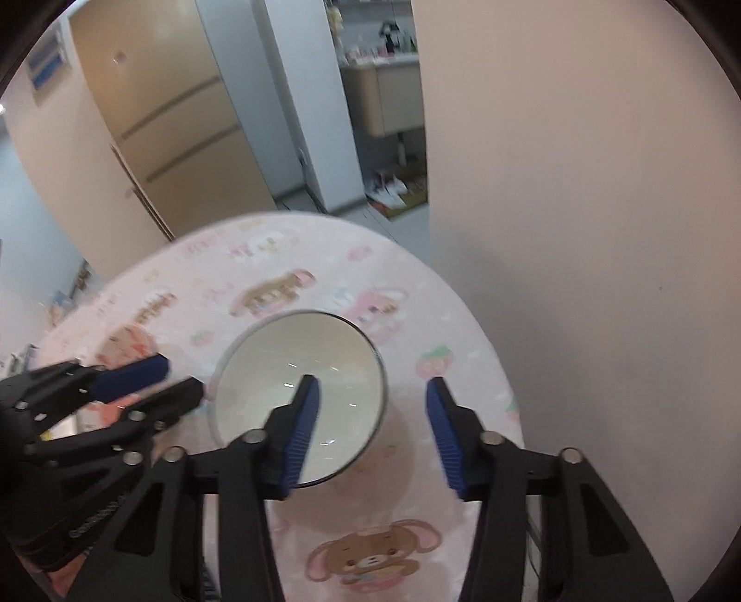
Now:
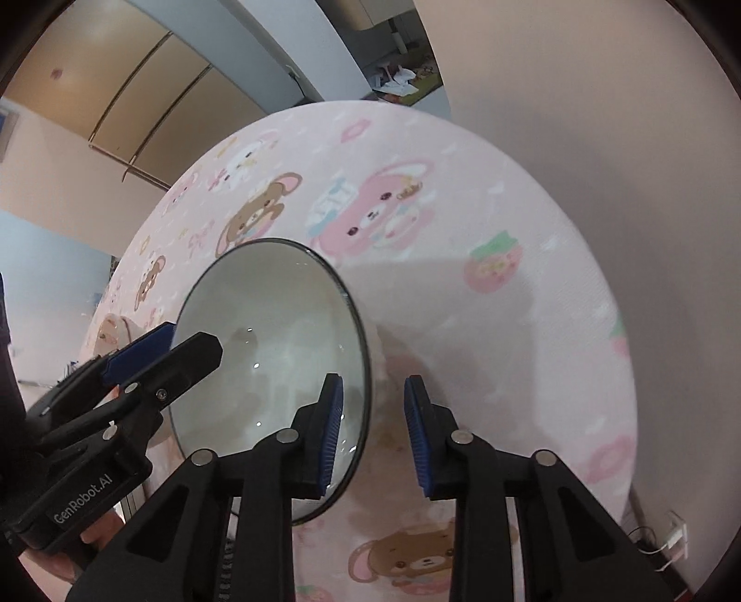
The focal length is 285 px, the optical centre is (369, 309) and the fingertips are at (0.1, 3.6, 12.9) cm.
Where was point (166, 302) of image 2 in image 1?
[170, 335]
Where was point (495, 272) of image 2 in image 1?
[434, 368]
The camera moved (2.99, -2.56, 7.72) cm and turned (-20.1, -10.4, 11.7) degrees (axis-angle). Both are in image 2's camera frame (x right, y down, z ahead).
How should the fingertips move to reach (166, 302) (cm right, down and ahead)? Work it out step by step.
Same point in image 1: (170, 335)
Lens distortion: too large to triangulate
Depth ≈ 24.8 cm
Right of the camera ≈ -21.7 cm
Down from the camera ≈ -0.8 cm
Offset = (right, down, depth) - fingertips = (-21.7, -0.8, 24.8) - (0.1, 3.6, 12.9) = (-21.8, -4.4, 11.9) cm
Would closing now pinch that exact spot? no
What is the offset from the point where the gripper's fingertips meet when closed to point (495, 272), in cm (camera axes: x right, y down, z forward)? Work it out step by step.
Same point in image 1: (434, 368)
Lens distortion: too large to triangulate
Depth ≈ 12.7 cm
Right of the camera ≈ 6.1 cm
Down from the camera ≈ -1.8 cm
Offset = (right, down, depth) - fingertips = (6.1, -1.8, 12.7) - (0.1, 3.6, 12.9) = (6.0, -5.4, -0.2) cm
Would closing now pinch that exact spot? no
